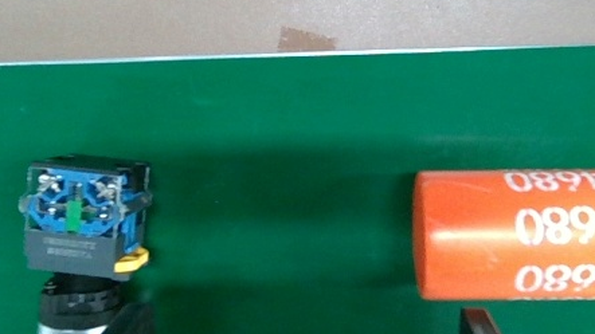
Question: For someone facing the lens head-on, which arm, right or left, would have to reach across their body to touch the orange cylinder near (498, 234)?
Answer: Right.

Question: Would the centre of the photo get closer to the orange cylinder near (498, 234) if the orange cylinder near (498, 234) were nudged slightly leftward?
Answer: Yes.

